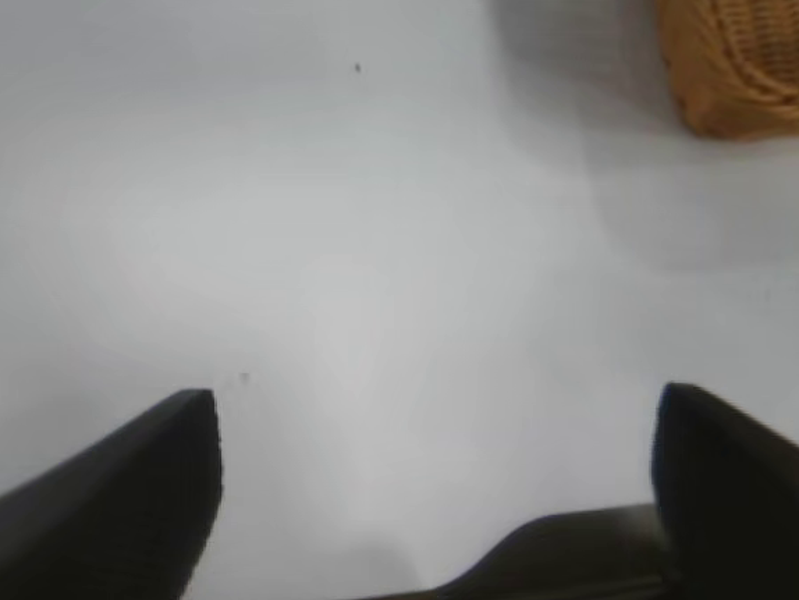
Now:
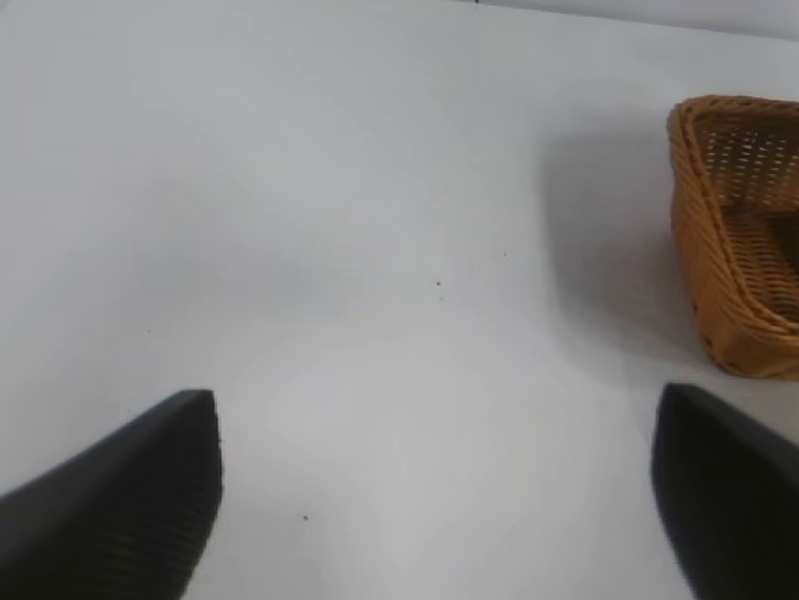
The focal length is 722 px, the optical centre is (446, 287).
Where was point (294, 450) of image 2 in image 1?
[218, 302]
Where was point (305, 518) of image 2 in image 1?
[246, 375]
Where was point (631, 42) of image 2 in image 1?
out of view
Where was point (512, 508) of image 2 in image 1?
[473, 330]
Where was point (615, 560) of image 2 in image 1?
[585, 367]
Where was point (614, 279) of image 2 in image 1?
[570, 32]
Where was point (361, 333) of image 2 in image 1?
[271, 147]
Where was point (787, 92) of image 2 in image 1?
out of view
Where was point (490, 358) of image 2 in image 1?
[431, 158]
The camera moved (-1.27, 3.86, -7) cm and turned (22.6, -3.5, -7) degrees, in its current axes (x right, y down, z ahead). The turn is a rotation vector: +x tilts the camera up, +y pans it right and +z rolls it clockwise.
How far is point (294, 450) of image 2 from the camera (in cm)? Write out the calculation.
Match in image 1: (218, 302)
Lens distortion: small
Without the rotation = (218, 302) rotated by (-22.6, 3.5, 7) degrees = (231, 573)
Parallax in y = 573 - 450 = 123 px
Pixels from centre = 573 - 287 = 286 px
Depth = (focal length · move down - pixels from centre · move ahead) / parallax = (722 · 3.86 - 286 · (-7)) / 123 = (2786.92 - (-2002)) / 123 = 4788.92 / 123 = 38.9 cm
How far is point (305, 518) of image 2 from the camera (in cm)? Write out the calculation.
Match in image 1: (246, 375)
Lens distortion: small
Without the rotation = (246, 375) rotated by (-22.6, 3.5, 7) degrees = (241, 664)
Parallax in y = 664 - 518 = 146 px
Pixels from centre = 664 - 287 = 377 px
Depth = (focal length · move down - pixels from centre · move ahead) / parallax = (722 · 3.86 - 377 · (-7)) / 146 = (2786.92 - (-2639)) / 146 = 5425.92 / 146 = 37.2 cm
